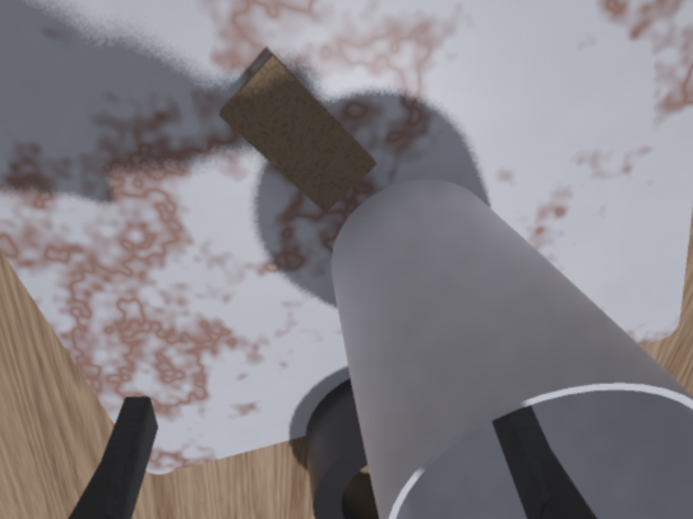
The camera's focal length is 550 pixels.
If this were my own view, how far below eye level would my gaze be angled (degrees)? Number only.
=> 61
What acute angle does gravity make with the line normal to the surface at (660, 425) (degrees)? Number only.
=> 89
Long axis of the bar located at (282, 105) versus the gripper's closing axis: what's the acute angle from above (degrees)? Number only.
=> 47
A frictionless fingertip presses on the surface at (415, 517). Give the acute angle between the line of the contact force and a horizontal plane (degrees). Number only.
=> 1
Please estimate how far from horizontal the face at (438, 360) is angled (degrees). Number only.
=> 89
